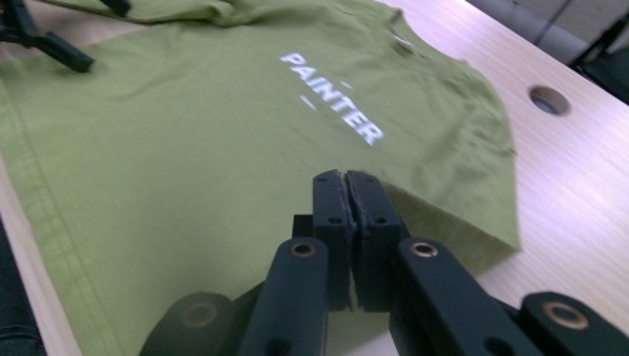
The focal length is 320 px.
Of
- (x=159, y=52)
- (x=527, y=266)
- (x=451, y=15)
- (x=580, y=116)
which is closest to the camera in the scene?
(x=527, y=266)

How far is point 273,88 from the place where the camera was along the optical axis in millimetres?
330

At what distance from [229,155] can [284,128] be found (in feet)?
0.188

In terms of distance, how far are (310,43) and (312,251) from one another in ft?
1.162

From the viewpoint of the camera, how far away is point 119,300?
21.2 cm

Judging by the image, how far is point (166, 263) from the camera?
0.229 metres

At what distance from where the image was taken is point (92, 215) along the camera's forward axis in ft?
0.788

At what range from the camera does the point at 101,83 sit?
311mm

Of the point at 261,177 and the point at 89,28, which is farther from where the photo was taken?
the point at 89,28

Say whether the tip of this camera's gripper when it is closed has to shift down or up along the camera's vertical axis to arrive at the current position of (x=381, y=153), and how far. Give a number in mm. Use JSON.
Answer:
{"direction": "up", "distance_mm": 29}

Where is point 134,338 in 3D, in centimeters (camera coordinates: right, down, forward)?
(-11.2, 10.1, 19.9)

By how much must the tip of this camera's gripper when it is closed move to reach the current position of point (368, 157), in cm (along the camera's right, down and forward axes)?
(4.2, -2.5, 18.7)

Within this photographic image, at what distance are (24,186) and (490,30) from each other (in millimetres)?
552

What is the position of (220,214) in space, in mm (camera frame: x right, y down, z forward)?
(-74, 29, 253)

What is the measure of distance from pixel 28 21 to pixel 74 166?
0.459 ft

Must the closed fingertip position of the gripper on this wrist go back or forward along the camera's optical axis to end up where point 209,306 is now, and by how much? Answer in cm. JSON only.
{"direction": "back", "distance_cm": 5.4}

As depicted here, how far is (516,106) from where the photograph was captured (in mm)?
367

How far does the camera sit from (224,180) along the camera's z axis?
0.268m

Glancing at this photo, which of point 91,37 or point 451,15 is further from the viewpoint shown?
point 451,15

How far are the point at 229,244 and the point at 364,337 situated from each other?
0.381ft

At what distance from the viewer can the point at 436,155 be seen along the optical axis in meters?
0.314

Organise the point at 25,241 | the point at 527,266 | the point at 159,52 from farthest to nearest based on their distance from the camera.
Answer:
the point at 159,52, the point at 527,266, the point at 25,241

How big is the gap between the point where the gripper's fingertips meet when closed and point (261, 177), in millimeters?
170

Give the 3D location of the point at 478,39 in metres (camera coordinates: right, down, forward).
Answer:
(0.221, -0.186, 0.431)

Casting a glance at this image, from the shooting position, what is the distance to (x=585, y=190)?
313mm

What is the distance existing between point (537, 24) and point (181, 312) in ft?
6.324

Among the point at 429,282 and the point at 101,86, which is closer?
the point at 429,282
